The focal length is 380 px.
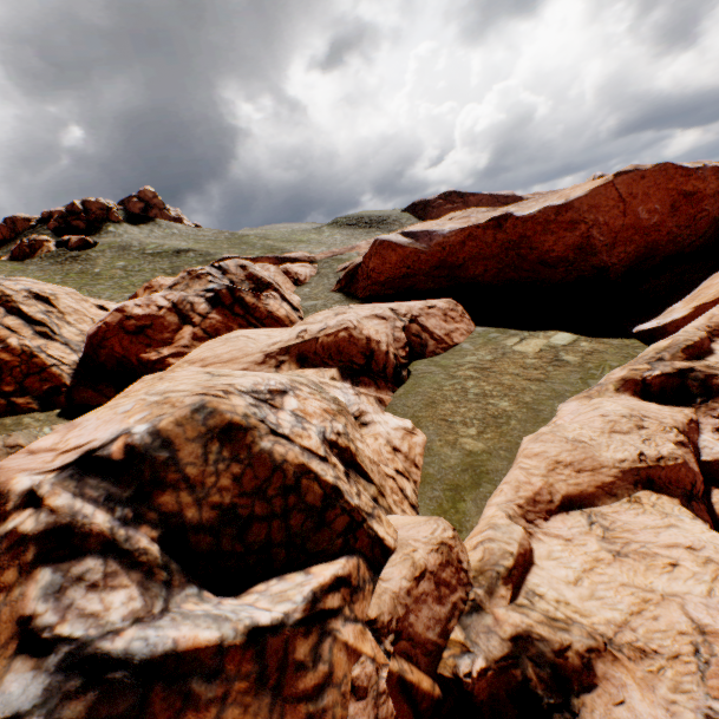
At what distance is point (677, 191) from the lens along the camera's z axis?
102 ft

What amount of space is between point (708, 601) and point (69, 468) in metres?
12.5

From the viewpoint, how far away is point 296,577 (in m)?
7.25

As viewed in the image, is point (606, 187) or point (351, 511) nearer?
point (351, 511)

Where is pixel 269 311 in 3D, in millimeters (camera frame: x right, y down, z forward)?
(-6905, -3715, 29157)

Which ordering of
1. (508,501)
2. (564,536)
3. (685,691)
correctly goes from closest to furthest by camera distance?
1. (685,691)
2. (564,536)
3. (508,501)

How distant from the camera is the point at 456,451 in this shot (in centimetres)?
1573

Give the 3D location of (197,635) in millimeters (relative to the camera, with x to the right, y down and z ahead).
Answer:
(-2392, 4094, 5537)

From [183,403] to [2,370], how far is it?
2064 centimetres

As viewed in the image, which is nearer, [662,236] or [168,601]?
[168,601]

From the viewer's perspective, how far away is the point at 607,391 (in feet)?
54.3

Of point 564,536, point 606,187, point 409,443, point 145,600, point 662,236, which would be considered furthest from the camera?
point 662,236

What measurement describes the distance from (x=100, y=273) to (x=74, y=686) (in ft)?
190

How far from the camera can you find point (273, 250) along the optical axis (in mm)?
59458

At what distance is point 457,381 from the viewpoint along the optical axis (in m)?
21.0

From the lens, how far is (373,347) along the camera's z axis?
2056 cm

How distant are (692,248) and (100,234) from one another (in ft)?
266

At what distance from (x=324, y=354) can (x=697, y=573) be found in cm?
1598

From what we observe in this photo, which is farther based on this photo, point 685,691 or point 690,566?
point 690,566

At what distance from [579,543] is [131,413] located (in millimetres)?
11637

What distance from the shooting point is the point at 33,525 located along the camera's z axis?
19.5 feet

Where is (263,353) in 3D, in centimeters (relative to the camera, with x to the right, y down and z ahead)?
(-524, -31, 2075)

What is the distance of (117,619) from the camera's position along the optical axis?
539 cm
